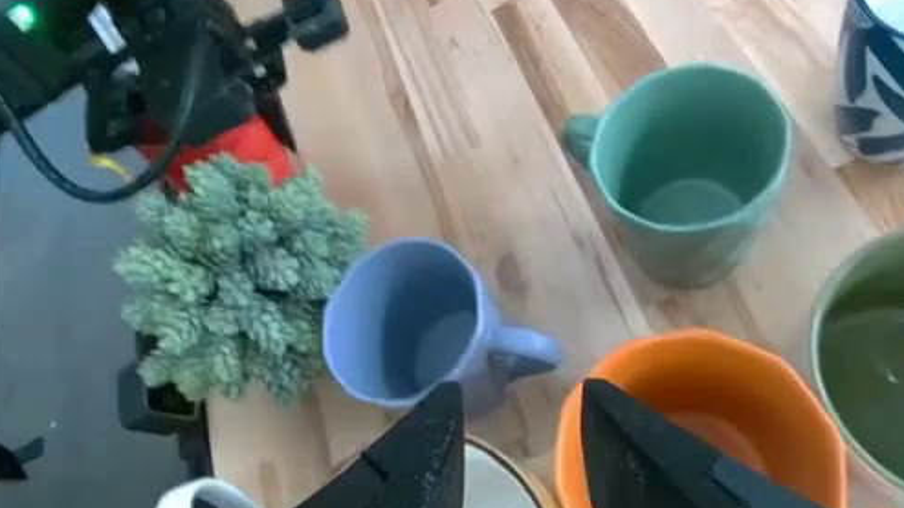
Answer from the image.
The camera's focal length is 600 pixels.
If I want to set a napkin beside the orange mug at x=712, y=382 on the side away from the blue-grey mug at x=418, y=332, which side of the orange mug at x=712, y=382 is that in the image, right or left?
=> Right
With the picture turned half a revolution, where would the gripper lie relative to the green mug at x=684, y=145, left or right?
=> Right
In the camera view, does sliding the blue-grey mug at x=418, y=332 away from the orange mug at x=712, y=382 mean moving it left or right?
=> Left
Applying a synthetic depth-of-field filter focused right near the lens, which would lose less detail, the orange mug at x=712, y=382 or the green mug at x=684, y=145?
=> The orange mug
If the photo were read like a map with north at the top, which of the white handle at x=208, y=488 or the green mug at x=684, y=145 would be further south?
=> The white handle
